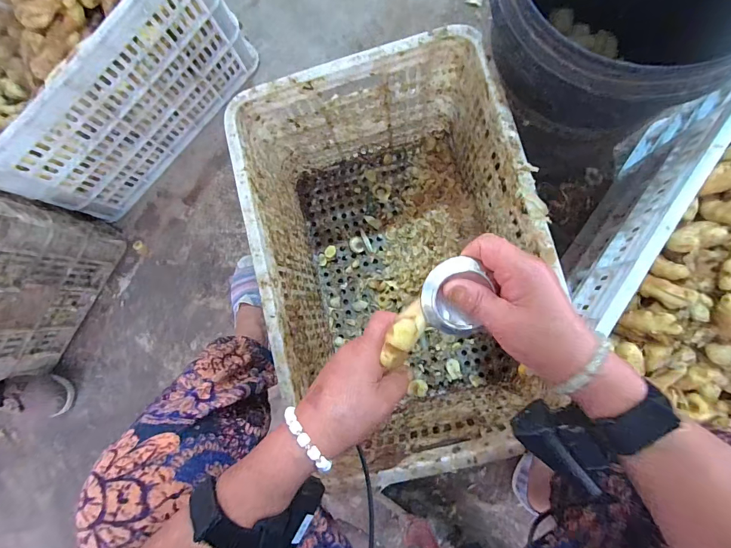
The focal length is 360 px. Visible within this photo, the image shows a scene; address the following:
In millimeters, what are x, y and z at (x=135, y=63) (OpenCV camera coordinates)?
(-383, -350, 600)

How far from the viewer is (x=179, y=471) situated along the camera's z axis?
1.035 feet

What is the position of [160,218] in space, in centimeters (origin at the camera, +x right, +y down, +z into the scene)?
(-45.1, -12.2, 79.6)

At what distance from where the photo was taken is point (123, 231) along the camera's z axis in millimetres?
794

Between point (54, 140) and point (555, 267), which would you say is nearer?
point (555, 267)

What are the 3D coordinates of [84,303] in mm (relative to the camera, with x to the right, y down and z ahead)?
(-592, 62, 760)

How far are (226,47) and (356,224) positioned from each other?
0.434 m

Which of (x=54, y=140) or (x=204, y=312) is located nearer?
(x=54, y=140)

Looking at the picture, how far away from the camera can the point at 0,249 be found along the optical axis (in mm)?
559

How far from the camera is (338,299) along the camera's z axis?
0.721 m

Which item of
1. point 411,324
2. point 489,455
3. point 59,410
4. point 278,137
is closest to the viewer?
point 411,324

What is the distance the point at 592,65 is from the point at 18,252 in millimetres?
837

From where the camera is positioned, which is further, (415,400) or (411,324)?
(415,400)

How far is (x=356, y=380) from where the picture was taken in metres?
0.280

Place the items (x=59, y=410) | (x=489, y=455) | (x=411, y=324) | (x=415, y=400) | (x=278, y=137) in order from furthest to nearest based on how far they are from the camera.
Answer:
(x=59, y=410) > (x=415, y=400) > (x=278, y=137) > (x=489, y=455) > (x=411, y=324)

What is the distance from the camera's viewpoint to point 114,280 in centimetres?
78.4

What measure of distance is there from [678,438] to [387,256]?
1.741ft

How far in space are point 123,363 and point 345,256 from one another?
0.531 metres

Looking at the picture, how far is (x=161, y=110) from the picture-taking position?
70.4cm

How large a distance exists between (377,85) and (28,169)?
1.932ft

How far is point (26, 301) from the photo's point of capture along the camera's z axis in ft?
2.090

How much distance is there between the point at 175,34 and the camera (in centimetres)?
61.9

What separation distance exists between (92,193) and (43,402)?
0.437 m
